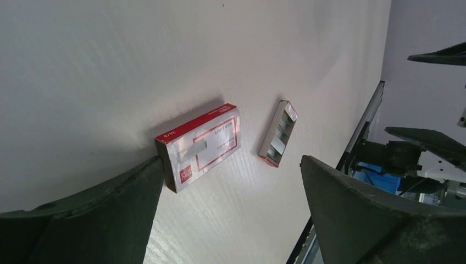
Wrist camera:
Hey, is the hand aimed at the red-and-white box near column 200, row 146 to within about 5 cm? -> Yes
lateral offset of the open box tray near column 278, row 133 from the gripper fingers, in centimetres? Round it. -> Right 5 cm
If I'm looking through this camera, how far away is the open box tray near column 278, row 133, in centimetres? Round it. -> Approximately 26 cm
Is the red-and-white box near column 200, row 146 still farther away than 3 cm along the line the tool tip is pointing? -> No
